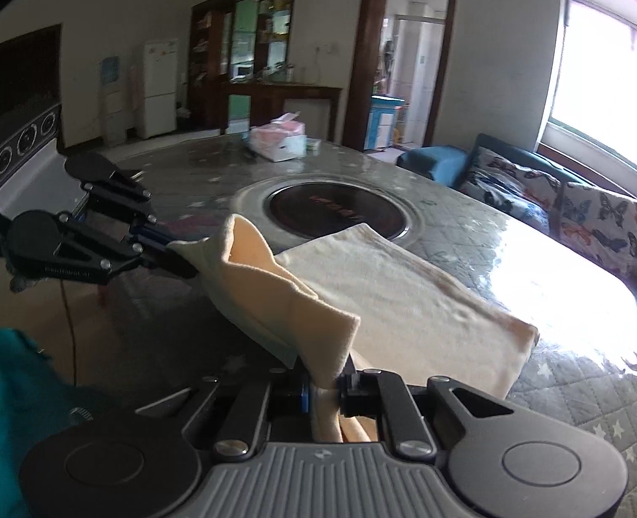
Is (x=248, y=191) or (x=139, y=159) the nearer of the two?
(x=248, y=191)

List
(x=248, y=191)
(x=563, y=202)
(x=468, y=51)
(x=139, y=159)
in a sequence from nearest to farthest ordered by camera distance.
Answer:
(x=248, y=191), (x=139, y=159), (x=563, y=202), (x=468, y=51)

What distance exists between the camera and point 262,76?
8.295 ft

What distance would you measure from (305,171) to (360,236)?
28.9 cm

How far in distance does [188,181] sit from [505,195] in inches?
64.96

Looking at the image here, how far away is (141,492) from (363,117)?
114.82 inches

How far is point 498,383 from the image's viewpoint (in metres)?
0.229

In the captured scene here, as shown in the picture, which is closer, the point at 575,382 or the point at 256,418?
the point at 256,418

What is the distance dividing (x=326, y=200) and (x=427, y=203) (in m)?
0.202

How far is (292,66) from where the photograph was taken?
2.554m

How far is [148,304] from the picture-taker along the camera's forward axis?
0.914 ft

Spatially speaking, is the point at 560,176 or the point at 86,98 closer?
the point at 560,176

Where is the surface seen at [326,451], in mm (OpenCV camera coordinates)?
(2, 39, 54)

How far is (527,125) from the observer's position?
1602 millimetres

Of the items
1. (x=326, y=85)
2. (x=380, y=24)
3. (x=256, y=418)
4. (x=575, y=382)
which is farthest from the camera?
(x=326, y=85)

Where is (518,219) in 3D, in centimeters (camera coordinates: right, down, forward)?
(110.3, -23.9, 145.4)

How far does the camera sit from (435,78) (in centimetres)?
191.2

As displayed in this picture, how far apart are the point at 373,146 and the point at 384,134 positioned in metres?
0.273

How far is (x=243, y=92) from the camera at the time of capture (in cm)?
235.2

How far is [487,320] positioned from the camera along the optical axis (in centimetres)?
30.3

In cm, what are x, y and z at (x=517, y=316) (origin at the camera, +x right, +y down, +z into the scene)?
(23.6, 6.4, 31.0)

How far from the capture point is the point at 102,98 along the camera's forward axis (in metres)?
3.165

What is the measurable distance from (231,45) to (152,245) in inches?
187.10
